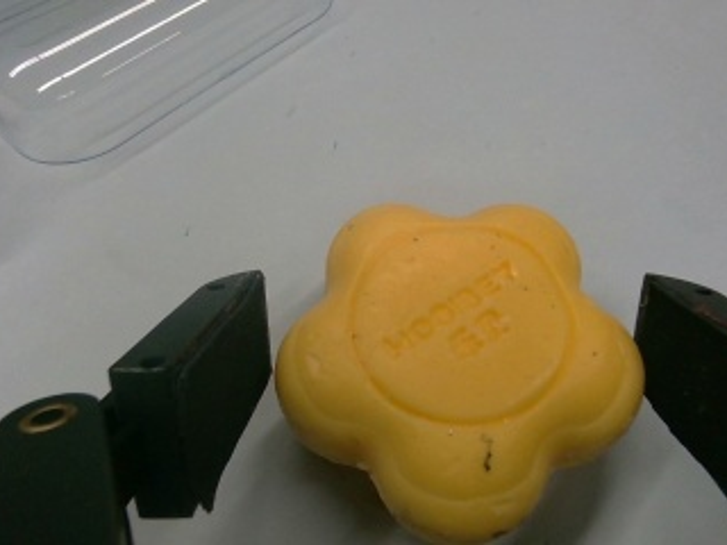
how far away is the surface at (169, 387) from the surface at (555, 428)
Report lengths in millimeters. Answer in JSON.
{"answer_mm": 58}
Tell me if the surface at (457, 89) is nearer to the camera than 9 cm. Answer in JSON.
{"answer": false}
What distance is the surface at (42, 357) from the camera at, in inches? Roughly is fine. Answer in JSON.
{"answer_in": 5}
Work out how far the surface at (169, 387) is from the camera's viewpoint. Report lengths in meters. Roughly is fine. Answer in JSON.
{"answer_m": 0.06}
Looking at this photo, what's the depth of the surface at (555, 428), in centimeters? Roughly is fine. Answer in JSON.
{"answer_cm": 8}
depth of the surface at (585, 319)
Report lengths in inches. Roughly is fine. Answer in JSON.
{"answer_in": 3}
